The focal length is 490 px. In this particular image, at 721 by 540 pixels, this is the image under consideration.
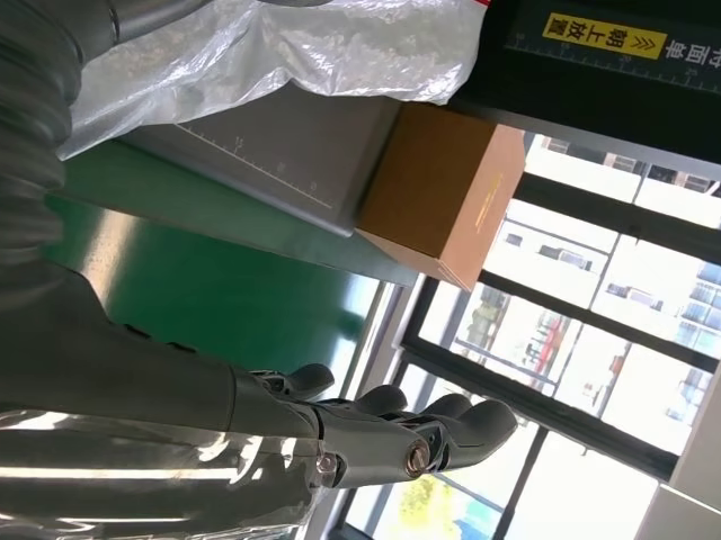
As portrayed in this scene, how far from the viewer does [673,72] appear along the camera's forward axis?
34.4 centimetres

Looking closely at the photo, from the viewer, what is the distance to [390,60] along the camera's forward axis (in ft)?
1.00

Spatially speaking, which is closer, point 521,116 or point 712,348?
point 521,116

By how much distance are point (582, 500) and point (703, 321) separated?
127.1 cm

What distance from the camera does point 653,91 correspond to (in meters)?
0.35

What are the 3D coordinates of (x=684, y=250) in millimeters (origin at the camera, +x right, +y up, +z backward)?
(1966, 120, -2819)

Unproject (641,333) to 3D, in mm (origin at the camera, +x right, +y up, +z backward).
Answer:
(1710, -387, -2839)

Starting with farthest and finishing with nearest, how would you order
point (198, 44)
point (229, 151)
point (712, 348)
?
point (712, 348) → point (229, 151) → point (198, 44)

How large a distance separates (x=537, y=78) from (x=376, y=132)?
0.15m

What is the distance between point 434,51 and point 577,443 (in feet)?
9.98

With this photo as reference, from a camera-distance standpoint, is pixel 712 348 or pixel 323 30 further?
pixel 712 348

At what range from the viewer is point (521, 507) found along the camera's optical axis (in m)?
2.88

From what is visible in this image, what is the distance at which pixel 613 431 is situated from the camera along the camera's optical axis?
2.75 metres

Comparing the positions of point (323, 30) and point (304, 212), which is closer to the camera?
point (323, 30)

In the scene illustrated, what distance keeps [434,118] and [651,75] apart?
7.58 inches

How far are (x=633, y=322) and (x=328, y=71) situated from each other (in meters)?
3.14

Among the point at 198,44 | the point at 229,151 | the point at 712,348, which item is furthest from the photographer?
the point at 712,348

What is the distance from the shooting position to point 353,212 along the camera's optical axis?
47.0 cm

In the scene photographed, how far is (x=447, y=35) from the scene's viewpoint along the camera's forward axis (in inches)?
12.75

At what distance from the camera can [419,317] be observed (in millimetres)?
3422

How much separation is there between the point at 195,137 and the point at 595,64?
301 mm

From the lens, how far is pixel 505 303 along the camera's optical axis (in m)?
3.23

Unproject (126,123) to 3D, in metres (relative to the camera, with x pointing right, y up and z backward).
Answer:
(-0.093, 0.059, -0.200)
